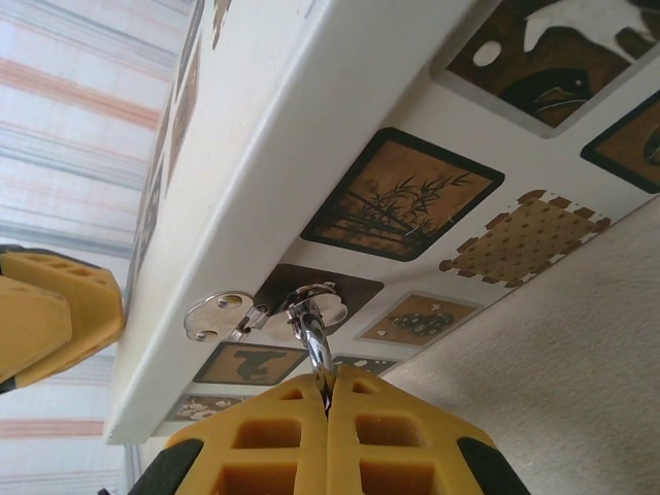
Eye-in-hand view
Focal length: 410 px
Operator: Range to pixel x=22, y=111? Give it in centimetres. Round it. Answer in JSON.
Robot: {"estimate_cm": 60}
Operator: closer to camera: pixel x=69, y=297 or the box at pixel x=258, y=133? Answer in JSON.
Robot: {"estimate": "box at pixel x=258, y=133"}
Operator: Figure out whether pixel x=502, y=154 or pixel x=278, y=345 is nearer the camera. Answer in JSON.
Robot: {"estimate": "pixel x=502, y=154"}
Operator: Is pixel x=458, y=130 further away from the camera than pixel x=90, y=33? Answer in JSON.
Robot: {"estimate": false}
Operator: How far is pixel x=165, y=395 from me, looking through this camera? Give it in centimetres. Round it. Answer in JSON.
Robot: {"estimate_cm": 12}
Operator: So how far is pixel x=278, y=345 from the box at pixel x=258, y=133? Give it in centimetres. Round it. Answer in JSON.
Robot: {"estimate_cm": 7}
